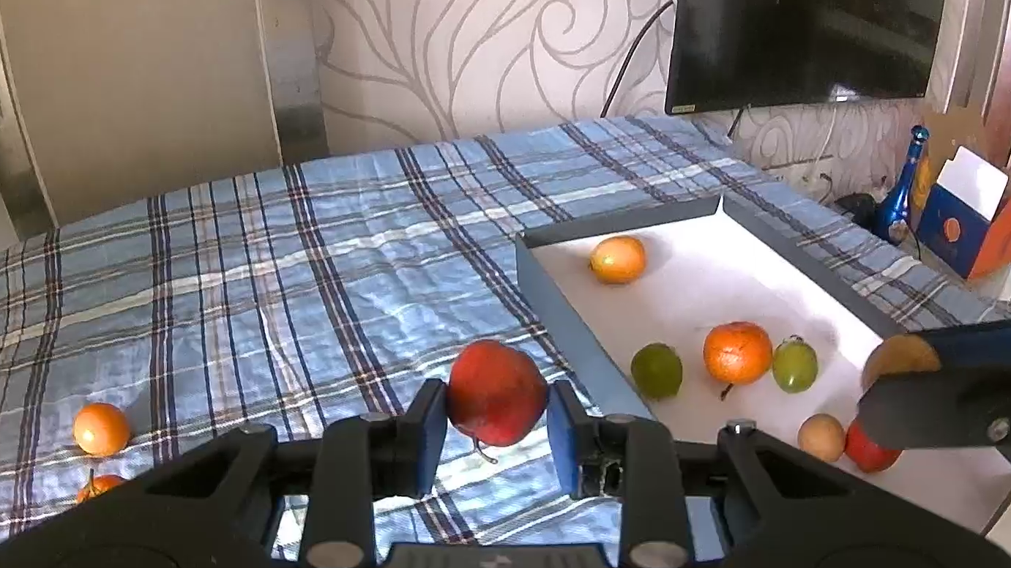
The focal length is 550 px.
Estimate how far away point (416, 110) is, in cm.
65.2
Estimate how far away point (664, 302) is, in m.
0.347
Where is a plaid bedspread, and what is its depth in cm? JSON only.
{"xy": [298, 299], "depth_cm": 35.3}
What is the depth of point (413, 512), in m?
0.229
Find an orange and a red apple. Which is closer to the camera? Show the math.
Orange: at (618, 257), depth: about 35.2 cm
Red apple: at (497, 392), depth: about 14.2 cm
Compare the depths: 14.2 < 35.2
Answer: red apple
